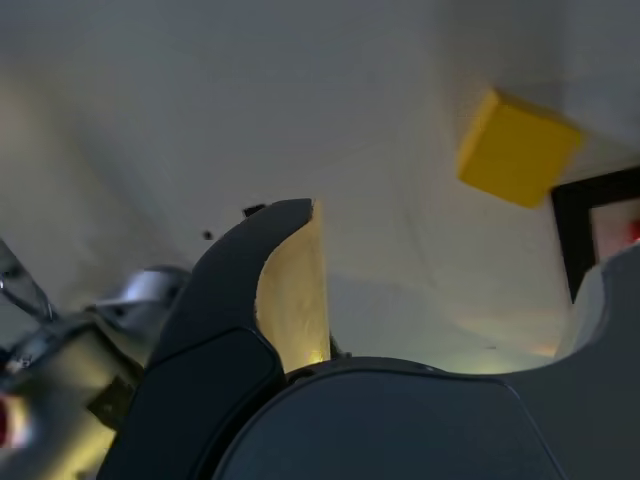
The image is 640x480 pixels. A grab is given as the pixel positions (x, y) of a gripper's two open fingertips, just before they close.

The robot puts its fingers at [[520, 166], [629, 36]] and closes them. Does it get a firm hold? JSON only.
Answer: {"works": false, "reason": "finger_hits_object"}

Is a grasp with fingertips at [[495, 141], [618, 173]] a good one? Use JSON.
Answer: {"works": false, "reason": "finger_hits_object"}

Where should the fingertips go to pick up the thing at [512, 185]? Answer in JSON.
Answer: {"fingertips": [[473, 215], [554, 50]]}

